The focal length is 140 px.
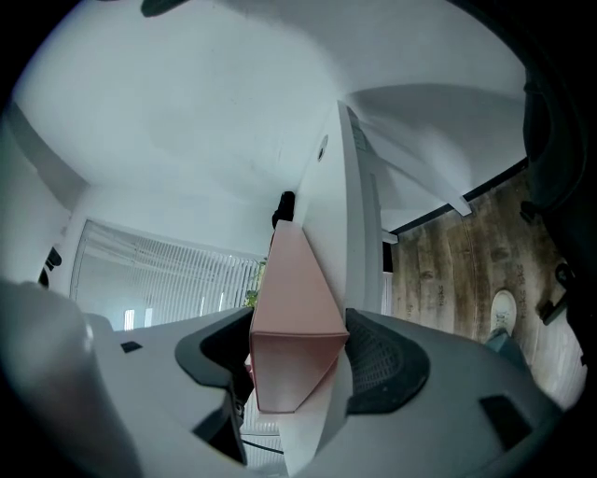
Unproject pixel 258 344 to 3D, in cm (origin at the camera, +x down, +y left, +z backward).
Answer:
(5.9, 2.3, -6.7)

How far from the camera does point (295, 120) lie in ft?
1.059

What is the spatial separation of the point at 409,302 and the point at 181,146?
1379 millimetres

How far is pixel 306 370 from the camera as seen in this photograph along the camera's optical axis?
0.260 feet

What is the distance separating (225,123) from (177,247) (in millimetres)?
686

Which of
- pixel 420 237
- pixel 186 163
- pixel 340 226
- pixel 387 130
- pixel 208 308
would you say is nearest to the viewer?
pixel 340 226

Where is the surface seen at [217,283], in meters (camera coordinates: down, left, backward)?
(0.225, 0.420, -0.651)

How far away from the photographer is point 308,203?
34.4cm

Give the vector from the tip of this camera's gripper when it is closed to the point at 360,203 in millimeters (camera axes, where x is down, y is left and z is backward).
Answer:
(-95, -79, -50)

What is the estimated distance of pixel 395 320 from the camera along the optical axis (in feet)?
0.197

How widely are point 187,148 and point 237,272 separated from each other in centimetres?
60.5

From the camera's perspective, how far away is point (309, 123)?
32.7cm

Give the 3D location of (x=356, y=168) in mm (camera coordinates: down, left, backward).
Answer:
(-98, -79, -175)

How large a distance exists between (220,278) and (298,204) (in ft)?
1.794

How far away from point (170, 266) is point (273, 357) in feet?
2.860

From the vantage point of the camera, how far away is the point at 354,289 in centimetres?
12.5

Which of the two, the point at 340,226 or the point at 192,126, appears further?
the point at 192,126

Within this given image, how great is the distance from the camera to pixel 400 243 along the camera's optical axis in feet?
2.780

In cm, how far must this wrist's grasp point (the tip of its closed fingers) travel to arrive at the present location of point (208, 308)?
72.8

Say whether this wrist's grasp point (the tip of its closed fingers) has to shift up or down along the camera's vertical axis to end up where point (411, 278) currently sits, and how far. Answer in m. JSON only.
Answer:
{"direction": "down", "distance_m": 0.187}

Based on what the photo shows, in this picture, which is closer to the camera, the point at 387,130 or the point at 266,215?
the point at 387,130

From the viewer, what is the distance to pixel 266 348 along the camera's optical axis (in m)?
0.068

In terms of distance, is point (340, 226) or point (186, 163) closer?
point (340, 226)

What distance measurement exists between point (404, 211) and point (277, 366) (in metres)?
0.818

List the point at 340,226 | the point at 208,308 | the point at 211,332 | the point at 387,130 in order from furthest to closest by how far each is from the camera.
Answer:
the point at 208,308 > the point at 387,130 > the point at 340,226 > the point at 211,332

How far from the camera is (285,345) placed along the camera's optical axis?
0.069m

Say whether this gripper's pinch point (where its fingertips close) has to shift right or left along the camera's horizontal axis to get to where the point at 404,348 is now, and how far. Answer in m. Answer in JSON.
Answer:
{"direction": "right", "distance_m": 0.049}
